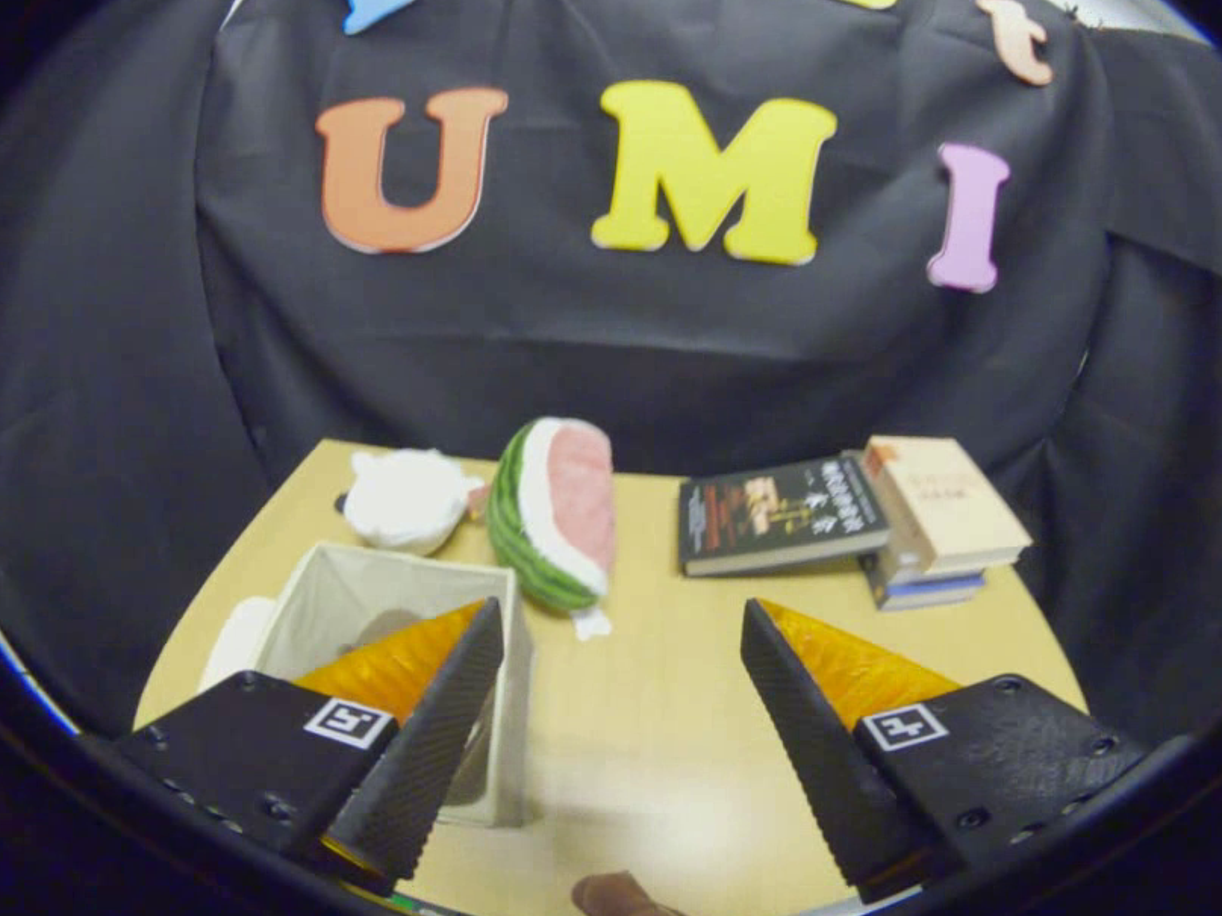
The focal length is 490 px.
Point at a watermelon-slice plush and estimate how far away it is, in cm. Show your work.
Position in the image: (551, 492)
Endpoints: (489, 528), (614, 528)
Size in the image = 614 − 489 = 125 px
Actual size ≈ 13.9 cm
Distance = focal length × actual size ÷ size in the image = 490 × 13.9 ÷ 125 = 54.5 cm
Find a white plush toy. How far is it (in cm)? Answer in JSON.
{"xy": [405, 504], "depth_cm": 52.3}
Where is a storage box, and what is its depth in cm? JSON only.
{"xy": [358, 591], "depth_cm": 38.0}
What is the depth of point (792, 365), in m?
0.811
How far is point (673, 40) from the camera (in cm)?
56.1
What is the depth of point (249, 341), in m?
0.746
